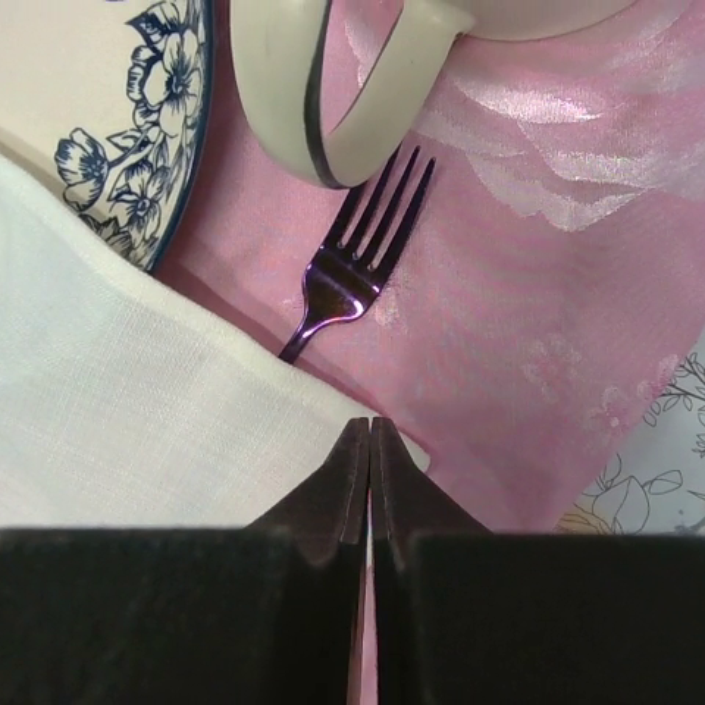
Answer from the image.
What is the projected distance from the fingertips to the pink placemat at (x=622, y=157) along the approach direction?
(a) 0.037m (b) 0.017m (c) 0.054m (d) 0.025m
c
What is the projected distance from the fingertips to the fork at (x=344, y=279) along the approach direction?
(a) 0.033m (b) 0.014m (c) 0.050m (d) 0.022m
c
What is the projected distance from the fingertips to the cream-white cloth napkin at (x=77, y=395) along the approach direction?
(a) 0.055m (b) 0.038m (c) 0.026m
b
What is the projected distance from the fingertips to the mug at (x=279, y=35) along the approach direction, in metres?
0.010m
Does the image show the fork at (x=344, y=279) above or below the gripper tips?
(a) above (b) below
a
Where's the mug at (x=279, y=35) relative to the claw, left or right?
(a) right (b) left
b
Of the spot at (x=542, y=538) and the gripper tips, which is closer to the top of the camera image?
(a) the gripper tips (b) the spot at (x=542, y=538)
a
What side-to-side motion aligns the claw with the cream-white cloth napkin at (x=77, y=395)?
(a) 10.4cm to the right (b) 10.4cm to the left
b
